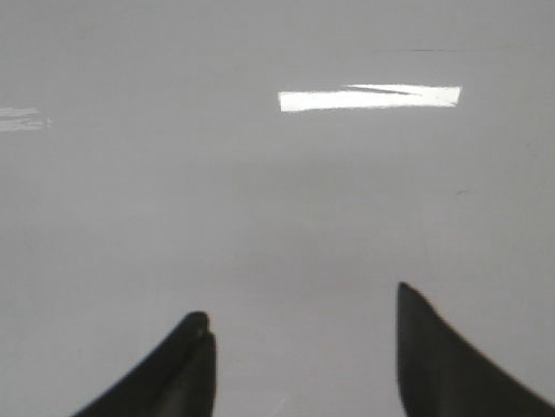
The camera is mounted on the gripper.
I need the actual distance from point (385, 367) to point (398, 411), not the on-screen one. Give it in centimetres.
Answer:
4 cm.
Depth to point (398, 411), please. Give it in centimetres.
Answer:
40 cm.
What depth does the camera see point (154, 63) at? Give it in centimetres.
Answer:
38 cm.
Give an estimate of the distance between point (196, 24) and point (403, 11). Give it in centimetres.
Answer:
14 cm.
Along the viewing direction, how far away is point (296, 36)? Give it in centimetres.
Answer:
37 cm.
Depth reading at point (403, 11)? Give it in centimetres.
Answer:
36 cm.
